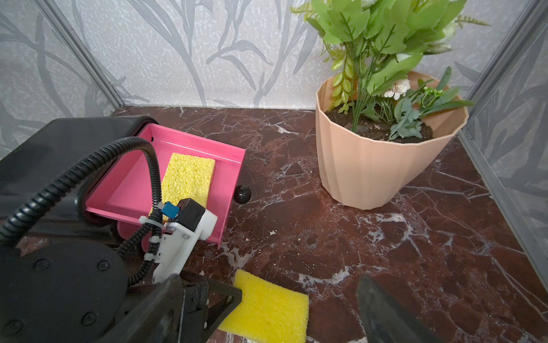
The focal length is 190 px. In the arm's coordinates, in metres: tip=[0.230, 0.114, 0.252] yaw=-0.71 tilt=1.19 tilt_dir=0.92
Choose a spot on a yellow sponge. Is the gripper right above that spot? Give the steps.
Yellow sponge: pixel (269, 318)
Going straight down, the gripper lands at: (290, 329)
Error right in the picture ≈ -0.028 m
Error up in the picture ≈ 0.011 m
Picture right, in the arm's axes = (cos(yaw), sin(yaw)) = (cos(-0.71), sin(-0.71)) = (0.758, -0.652)
Picture up, in the arm's axes = (-sin(yaw), cos(yaw)) = (0.652, 0.758)
Move = error right × picture right + error up × picture up = -0.028 × (0.758, -0.652) + 0.011 × (0.652, 0.758) = (-0.014, 0.027) m
Target = tip + move = (0.230, 0.114) + (-0.014, 0.027) = (0.216, 0.141) m
Distance to move = √((-0.014)² + 0.027²) = 0.030 m
Lined up (within 0.02 m)? 0.030 ≥ 0.02, so no
